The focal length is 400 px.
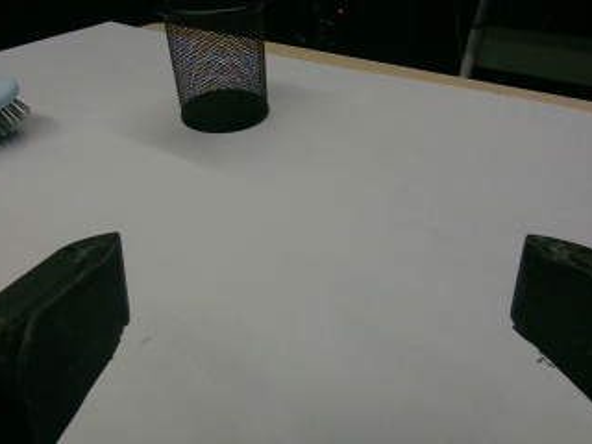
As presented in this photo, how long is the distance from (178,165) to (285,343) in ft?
0.589

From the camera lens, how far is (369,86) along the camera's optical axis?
1.397 feet

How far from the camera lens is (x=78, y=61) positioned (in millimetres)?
495

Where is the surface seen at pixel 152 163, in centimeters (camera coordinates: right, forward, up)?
(-11.3, 31.3, 4.6)

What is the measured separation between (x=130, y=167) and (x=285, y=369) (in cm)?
21.0

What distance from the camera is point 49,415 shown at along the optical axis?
0.060 meters

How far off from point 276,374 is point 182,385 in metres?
0.042

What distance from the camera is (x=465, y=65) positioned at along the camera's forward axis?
1.543m

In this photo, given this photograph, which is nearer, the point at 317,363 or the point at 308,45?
the point at 317,363

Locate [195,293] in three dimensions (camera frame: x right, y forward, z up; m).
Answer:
(-0.054, 0.214, -0.038)

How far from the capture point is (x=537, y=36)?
1.429 m

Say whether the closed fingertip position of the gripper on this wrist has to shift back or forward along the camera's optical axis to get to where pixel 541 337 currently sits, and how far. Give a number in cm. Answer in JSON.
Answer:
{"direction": "back", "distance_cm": 2.9}

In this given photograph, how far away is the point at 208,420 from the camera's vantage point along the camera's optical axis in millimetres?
163

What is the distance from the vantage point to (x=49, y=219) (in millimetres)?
262

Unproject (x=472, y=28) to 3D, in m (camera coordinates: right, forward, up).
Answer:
(0.640, 1.471, 0.702)

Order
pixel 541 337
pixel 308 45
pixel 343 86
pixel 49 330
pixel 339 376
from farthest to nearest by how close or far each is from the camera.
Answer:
pixel 308 45, pixel 343 86, pixel 339 376, pixel 541 337, pixel 49 330

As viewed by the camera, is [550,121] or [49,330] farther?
[550,121]

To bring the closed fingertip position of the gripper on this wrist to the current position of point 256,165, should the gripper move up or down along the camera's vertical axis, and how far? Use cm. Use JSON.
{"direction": "up", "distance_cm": 5.0}

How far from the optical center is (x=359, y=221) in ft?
0.847

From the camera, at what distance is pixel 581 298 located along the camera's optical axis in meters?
0.074

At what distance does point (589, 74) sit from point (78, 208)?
5.570 ft

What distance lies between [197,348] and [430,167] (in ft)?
0.701

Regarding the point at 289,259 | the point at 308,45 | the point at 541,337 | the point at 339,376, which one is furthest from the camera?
the point at 308,45

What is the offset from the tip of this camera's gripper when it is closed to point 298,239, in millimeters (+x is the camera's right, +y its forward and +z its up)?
(-3, 133, -4)

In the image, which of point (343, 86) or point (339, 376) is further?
point (343, 86)

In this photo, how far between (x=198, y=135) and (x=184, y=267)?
0.514 feet

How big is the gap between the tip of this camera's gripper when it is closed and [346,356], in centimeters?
9.3
